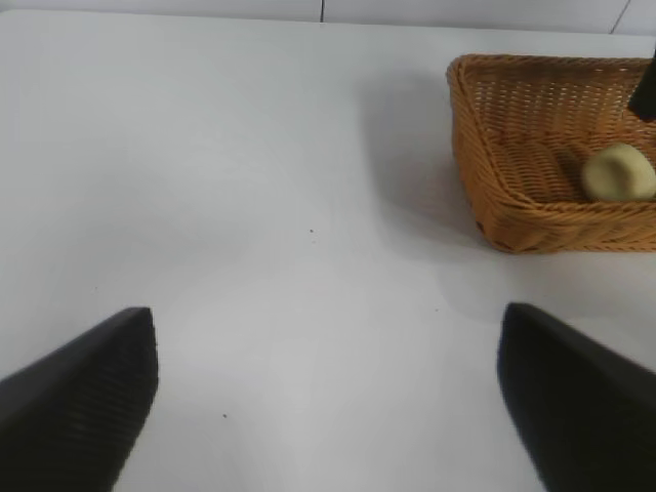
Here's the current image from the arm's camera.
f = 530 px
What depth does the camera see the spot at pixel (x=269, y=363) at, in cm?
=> about 38 cm
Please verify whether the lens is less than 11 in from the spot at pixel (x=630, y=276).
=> no
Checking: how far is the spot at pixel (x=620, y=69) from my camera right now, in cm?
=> about 50 cm
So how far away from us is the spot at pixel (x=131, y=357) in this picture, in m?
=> about 0.11 m
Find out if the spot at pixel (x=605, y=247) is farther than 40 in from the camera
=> no
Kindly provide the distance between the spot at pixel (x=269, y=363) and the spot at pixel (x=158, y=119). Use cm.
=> about 29 cm
